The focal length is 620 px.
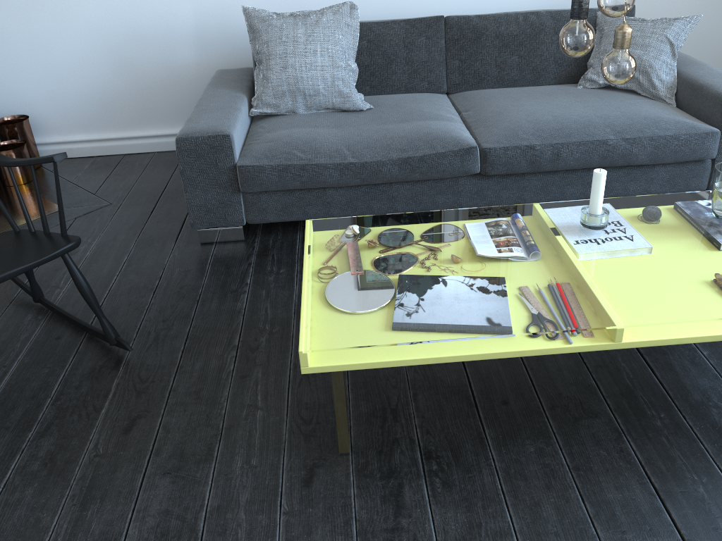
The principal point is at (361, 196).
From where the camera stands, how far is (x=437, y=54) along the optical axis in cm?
303

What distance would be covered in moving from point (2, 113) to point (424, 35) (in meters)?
2.36

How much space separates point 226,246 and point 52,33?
1.68 metres

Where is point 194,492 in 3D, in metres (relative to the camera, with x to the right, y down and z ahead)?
(-0.40, 0.71, 1.49)

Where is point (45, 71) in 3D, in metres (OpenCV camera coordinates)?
(-1.71, -0.68, 3.36)

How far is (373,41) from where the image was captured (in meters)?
2.99

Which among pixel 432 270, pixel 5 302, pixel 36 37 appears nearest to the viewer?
pixel 5 302

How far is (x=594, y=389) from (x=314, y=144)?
1358 mm

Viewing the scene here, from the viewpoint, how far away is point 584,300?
1090 cm

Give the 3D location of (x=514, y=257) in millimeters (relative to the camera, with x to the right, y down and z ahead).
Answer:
(2892, 1150, 11710)

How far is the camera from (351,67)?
2.80 meters

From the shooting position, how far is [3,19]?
3.23m

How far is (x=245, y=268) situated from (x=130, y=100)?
5.17 ft

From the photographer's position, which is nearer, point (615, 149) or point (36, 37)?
point (615, 149)

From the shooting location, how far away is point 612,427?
1603 millimetres

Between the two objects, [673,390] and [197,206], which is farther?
[197,206]

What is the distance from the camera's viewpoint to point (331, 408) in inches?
67.4

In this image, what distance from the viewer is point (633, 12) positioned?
119 inches

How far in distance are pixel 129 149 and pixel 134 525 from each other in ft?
8.20

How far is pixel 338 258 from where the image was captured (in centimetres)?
1214

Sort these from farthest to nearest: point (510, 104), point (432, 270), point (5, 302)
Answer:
point (432, 270) → point (510, 104) → point (5, 302)

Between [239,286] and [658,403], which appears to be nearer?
[658,403]

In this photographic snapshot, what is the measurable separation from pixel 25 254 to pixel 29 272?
35 centimetres
